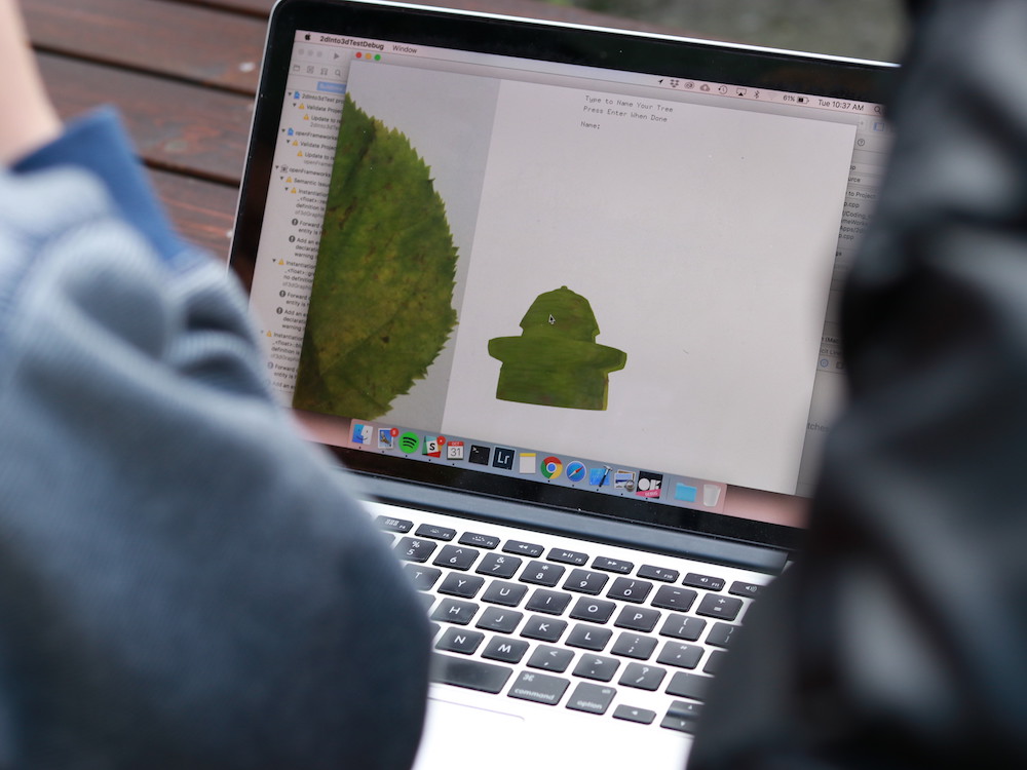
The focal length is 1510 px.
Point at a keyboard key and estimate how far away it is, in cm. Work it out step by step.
Pixel: (468, 674)
Endpoints: (431, 666), (506, 680)
Apparent size = √((506 - 431)² + (680 - 666)²) = 76 px
Real size ≈ 3.1 cm
Depth = focal length × real size / apparent size = 1510 × 3.1 / 76 = 61.6 cm
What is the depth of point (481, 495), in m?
0.70
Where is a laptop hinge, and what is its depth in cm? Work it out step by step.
Pixel: (578, 525)
Endpoints: (359, 482), (785, 562)
Apparent size = √((785 - 359)² + (562 - 482)²) = 433 px
Real size ≈ 19.5 cm
Depth = focal length × real size / apparent size = 1510 × 19.5 / 433 = 68.0 cm
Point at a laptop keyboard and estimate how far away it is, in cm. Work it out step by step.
Pixel: (570, 619)
Endpoints: (407, 573), (721, 653)
Apparent size = √((721 - 407)² + (653 - 573)²) = 324 px
Real size ≈ 13.6 cm
Depth = focal length × real size / apparent size = 1510 × 13.6 / 324 = 63.4 cm
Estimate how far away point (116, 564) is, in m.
0.38
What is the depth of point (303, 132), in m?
0.72
